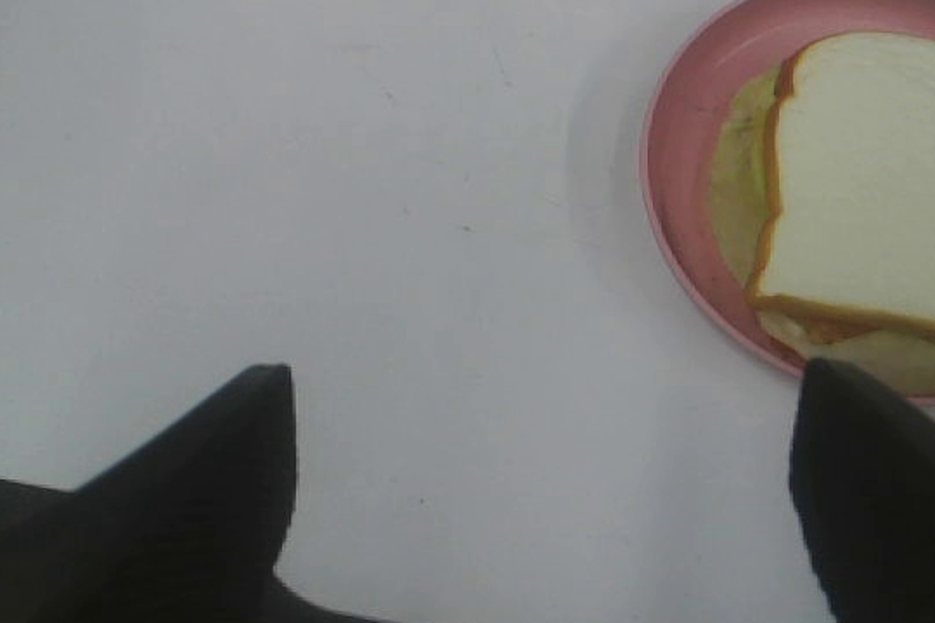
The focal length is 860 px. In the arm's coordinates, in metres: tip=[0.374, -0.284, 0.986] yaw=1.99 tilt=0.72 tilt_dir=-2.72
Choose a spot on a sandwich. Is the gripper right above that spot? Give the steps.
Sandwich: pixel (894, 191)
Spot straight below the gripper: (533, 491)
Error right in the picture ≈ 0.146 m
Error up in the picture ≈ 0.113 m
Picture right, in the arm's axes = (cos(yaw), sin(yaw)) = (cos(1.99), sin(1.99)) = (-0.407, 0.913)
Picture up, in the arm's axes = (-sin(yaw), cos(yaw)) = (-0.913, -0.407)
Move = error right × picture right + error up × picture up = 0.146 × (-0.407, 0.913) + 0.113 × (-0.913, -0.407) = (-0.163, 0.087) m
Target = tip + move = (0.374, -0.284) + (-0.163, 0.087) = (0.211, -0.197) m
Distance to move = √((-0.163)² + 0.087²) = 0.185 m
Lined up (within 0.02 m)? 0.185 ≥ 0.02, so no
